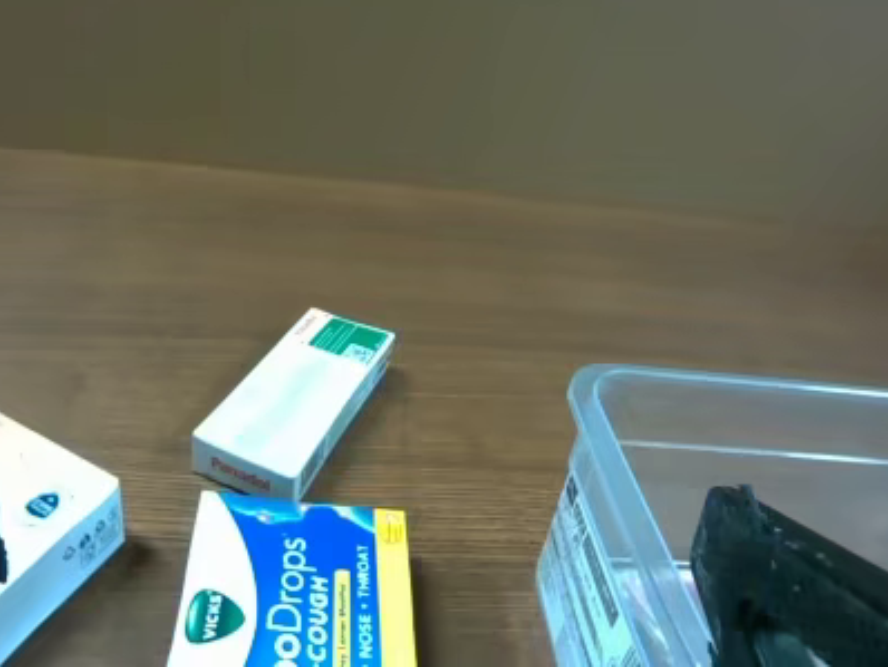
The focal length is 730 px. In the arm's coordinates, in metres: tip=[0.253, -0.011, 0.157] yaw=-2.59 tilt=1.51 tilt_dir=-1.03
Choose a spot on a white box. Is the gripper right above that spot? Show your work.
White box: at (264, 442)
Where the gripper would land: below the image
Error right in the image: about -0.017 m
Error up in the image: about 0.162 m
Image right, in the arm's axes = (cos(yaw), sin(yaw)) = (cos(-2.59), sin(-2.59)) = (-0.852, -0.524)
Image up, in the arm's axes = (-sin(yaw), cos(yaw)) = (0.524, -0.852)
Move = error right * image right + error up * image up = -0.017 * (-0.852, -0.524) + 0.162 * (0.524, -0.852) = (0.099, -0.129) m
Target = tip + move = (0.253, -0.011) + (0.099, -0.129) = (0.352, -0.140) m
Distance to move = sqrt(0.099^2 + (-0.129)^2) = 0.163 m
Lined up (within 0.02 m)? 0.163 >= 0.02, so no
